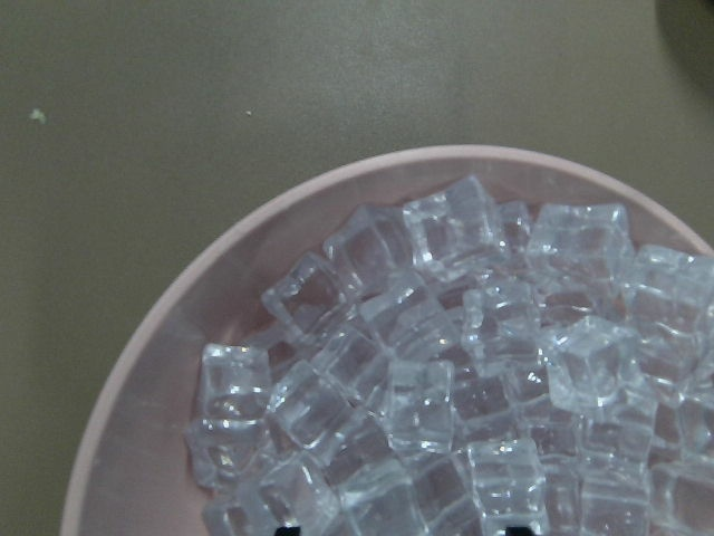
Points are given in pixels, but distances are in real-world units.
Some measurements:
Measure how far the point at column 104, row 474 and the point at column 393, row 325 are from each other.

0.090 meters.

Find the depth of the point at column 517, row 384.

0.167 meters.

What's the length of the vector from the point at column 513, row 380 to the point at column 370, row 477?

0.055 meters.

